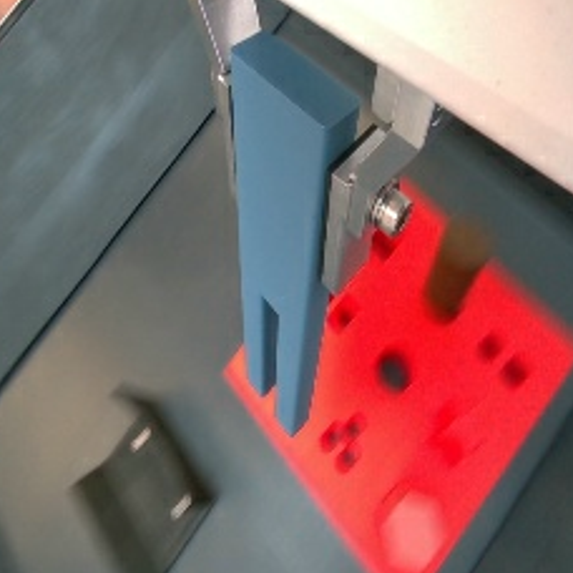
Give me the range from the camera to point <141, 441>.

44.0 centimetres

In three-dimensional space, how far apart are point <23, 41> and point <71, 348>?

28.3 centimetres

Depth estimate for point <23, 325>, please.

49.9 centimetres

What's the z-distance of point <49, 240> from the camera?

49.4 centimetres

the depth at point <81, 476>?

45.4 centimetres

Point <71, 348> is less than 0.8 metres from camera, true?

yes

